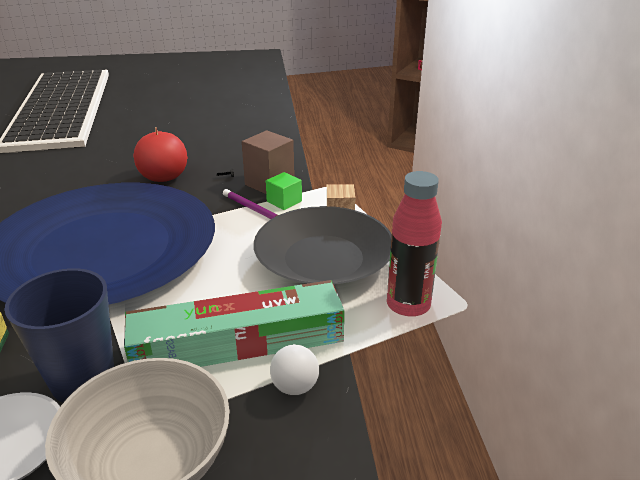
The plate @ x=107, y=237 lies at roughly 70.3 cm from the camera.
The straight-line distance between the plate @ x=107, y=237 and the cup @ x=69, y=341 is 27.0 cm.
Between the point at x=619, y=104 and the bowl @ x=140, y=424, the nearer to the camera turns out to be the bowl @ x=140, y=424.
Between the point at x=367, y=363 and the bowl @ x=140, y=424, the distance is 96.9 cm.
